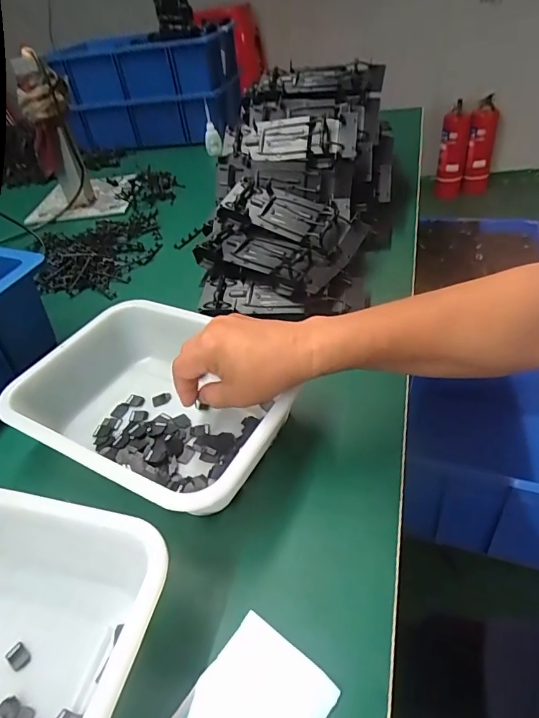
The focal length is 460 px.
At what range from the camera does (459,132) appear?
2.34 meters

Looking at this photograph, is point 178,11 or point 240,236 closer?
point 240,236

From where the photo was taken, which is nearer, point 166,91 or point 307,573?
point 307,573

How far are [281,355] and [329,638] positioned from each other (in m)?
0.19

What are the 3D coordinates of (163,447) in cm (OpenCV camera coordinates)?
(-9.4, 7.8, 40.5)

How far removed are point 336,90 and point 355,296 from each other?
372mm

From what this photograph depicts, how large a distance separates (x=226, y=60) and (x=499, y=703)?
129.3 cm

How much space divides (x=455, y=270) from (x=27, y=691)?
1379 mm

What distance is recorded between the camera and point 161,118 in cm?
111.6

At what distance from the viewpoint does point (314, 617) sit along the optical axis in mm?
301

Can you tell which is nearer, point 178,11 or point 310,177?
point 310,177

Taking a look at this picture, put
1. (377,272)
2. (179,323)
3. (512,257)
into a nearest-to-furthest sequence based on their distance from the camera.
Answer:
(179,323)
(377,272)
(512,257)

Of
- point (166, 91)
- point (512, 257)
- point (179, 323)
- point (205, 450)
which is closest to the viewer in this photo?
point (205, 450)

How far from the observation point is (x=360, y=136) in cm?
67.6

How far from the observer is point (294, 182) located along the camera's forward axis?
2.144 feet

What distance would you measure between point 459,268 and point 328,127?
0.86 metres

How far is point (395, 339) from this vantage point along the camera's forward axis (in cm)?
33.3

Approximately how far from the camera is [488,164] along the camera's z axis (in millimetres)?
2453

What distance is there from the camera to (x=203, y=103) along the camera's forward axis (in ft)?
3.49

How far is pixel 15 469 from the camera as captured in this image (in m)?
0.41

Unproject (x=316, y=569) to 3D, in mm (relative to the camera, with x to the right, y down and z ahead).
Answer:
(33, 149, 325)

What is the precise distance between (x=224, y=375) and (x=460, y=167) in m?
2.58

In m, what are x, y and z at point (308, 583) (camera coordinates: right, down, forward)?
(0.027, 0.156, 0.318)
